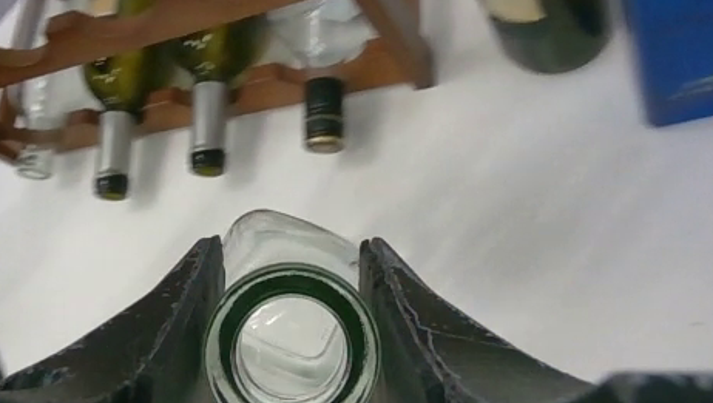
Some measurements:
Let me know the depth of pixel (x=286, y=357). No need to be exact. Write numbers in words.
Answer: eleven centimetres
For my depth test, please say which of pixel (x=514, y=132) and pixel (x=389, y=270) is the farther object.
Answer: pixel (x=514, y=132)
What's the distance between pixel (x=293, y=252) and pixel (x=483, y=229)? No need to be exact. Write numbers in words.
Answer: twenty-eight centimetres
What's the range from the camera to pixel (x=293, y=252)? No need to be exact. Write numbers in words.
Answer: sixteen centimetres
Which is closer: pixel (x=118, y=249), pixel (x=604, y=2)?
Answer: pixel (x=604, y=2)
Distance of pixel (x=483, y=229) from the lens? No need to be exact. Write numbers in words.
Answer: forty-two centimetres
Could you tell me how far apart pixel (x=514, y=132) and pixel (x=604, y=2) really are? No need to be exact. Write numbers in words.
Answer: nine centimetres
